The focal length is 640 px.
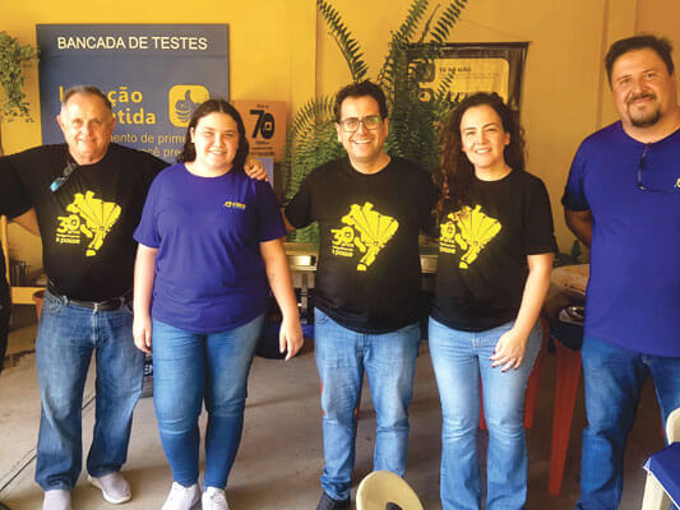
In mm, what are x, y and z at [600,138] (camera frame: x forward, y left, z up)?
(1979, -781, 351)

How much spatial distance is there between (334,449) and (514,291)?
79 cm

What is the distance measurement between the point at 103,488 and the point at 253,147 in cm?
273

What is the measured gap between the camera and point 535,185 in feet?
6.08

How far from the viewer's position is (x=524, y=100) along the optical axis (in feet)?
14.7

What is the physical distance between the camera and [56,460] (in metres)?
2.14

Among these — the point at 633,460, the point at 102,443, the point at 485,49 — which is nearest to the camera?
the point at 102,443

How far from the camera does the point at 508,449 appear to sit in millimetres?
1917

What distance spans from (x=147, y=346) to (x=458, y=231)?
102 cm

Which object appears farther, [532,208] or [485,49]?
[485,49]

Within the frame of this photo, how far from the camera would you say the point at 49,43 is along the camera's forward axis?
4391mm

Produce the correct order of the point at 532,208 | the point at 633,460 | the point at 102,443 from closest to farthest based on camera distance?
1. the point at 532,208
2. the point at 102,443
3. the point at 633,460

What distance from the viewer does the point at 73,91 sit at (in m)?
1.97

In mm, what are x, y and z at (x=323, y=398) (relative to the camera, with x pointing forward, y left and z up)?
(2088, 55, -468)

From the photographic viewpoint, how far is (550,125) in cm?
451

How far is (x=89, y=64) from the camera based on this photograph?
4409 millimetres

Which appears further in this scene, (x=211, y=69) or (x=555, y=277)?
(x=211, y=69)

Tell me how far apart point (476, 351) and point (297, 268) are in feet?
3.54

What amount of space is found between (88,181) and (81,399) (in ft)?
2.46

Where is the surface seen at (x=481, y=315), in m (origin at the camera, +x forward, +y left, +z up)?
(1.87, -0.41, -0.17)

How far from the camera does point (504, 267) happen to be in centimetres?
187

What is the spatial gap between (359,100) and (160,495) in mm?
1584

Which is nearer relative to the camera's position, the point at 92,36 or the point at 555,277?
the point at 555,277
